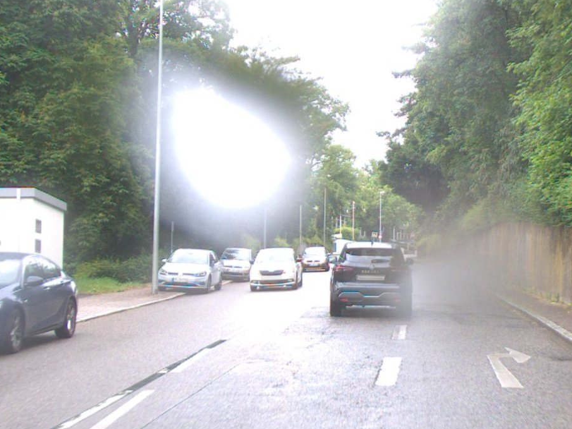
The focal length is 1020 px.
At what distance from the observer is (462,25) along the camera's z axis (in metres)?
39.1

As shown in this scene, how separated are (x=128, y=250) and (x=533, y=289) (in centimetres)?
2165

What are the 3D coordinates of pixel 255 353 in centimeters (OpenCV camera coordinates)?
(-44, 189, 1474)

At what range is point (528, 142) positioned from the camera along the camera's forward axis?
26935 mm

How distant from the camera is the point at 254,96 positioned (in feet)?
246

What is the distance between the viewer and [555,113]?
932 inches

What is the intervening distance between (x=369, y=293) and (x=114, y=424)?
42.3ft

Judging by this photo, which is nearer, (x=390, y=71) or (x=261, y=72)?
(x=261, y=72)

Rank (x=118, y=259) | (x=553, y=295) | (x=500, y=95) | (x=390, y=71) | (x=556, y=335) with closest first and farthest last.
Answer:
(x=556, y=335)
(x=553, y=295)
(x=500, y=95)
(x=118, y=259)
(x=390, y=71)

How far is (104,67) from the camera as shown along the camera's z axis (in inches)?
1528

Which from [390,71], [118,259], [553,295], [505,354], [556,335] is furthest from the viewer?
[390,71]

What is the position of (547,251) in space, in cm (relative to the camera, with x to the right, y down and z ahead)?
(769, 102, 2946)

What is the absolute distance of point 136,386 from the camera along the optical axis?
11.5 m

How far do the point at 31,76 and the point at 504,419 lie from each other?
105ft

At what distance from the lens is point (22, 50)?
125 feet

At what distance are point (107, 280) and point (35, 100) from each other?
6679mm

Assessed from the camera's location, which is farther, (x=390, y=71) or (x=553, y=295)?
(x=390, y=71)

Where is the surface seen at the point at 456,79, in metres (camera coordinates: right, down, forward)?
(6.33, -4.82, 37.69)

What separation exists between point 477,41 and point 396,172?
40.4 meters

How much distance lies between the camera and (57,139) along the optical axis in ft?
122

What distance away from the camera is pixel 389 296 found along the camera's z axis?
21.5 m

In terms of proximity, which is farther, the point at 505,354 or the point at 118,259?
the point at 118,259

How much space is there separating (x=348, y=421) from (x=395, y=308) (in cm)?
1295
